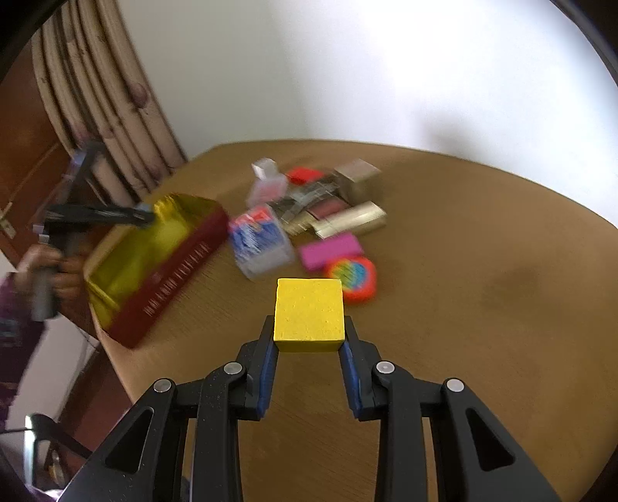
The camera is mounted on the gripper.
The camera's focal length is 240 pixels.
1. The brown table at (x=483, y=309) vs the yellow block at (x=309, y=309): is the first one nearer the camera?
nope
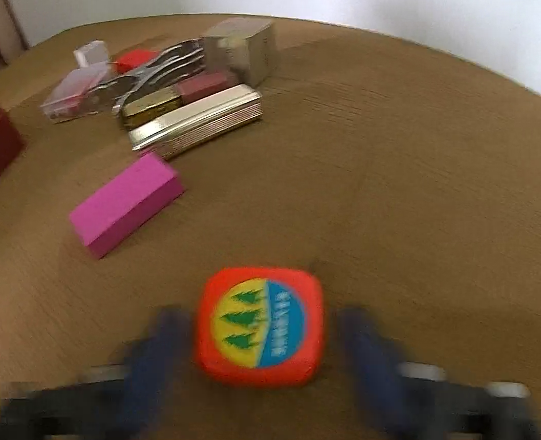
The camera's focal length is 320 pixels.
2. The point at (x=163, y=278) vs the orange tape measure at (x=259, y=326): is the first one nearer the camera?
nope
